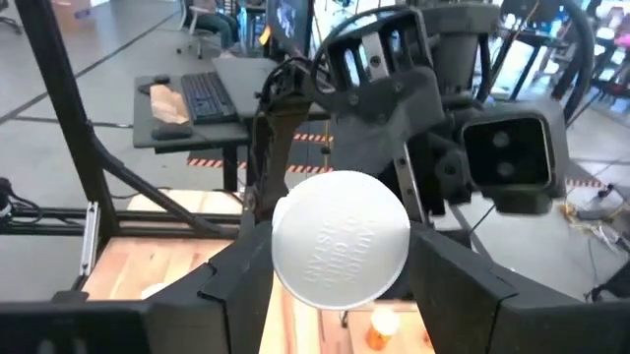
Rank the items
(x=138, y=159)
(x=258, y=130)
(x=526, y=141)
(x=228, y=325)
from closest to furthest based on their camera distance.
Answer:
(x=228, y=325) → (x=526, y=141) → (x=258, y=130) → (x=138, y=159)

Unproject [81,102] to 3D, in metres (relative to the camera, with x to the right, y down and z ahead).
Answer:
(-0.412, -0.137, 0.559)

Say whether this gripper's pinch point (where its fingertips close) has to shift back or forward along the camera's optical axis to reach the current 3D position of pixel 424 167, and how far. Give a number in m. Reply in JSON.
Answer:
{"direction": "forward", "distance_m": 0.085}

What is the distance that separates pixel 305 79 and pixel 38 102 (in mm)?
3446

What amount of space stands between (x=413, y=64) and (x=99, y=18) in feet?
19.884

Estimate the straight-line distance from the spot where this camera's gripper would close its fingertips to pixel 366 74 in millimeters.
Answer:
116

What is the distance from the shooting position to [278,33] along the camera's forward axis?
3.959 feet

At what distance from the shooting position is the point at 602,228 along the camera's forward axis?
2399 millimetres

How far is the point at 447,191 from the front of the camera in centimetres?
19.7

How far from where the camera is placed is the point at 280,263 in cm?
10.1

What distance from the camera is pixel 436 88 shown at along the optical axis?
16.3cm

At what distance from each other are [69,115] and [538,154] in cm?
67.8

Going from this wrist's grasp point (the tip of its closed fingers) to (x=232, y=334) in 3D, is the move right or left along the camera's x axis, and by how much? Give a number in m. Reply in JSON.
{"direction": "left", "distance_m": 0.027}

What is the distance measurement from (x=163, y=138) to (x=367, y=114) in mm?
964

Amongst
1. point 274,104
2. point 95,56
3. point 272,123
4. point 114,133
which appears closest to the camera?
point 274,104

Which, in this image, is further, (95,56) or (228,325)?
(95,56)

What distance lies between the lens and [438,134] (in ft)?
0.629

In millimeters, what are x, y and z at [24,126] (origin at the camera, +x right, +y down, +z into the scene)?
(-2292, -422, 2492)

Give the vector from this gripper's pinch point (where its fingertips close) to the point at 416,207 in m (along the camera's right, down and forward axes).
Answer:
(0.051, -0.002, 0.078)

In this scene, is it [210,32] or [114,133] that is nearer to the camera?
[114,133]

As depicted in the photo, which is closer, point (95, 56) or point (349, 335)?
point (349, 335)

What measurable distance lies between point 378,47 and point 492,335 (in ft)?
0.504

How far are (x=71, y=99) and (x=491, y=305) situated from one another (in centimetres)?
67.4

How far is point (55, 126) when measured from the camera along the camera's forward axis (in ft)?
8.370

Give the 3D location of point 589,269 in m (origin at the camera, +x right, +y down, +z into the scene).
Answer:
(1.806, 0.592, 2.046)

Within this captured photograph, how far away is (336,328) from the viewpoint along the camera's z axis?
63.2cm

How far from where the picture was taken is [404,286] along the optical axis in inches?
5.95
